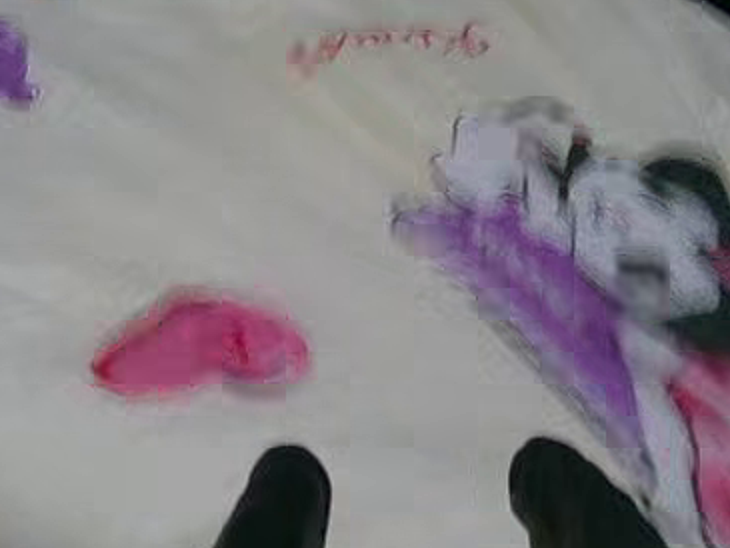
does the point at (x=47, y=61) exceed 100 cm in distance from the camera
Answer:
Nope
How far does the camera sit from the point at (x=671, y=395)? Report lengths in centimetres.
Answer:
29.8 cm
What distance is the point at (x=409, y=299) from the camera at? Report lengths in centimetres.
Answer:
31.1 cm
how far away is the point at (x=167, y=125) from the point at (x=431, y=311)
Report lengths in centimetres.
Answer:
19.5 cm
